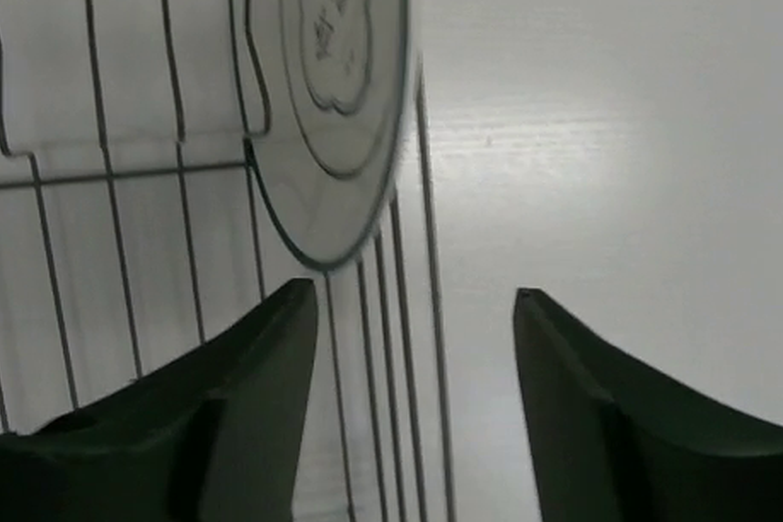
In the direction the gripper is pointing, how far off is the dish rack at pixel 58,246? around 0.109 m
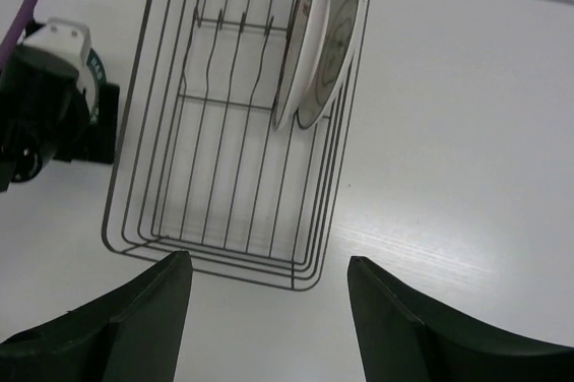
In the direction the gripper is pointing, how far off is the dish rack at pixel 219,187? around 0.292 m
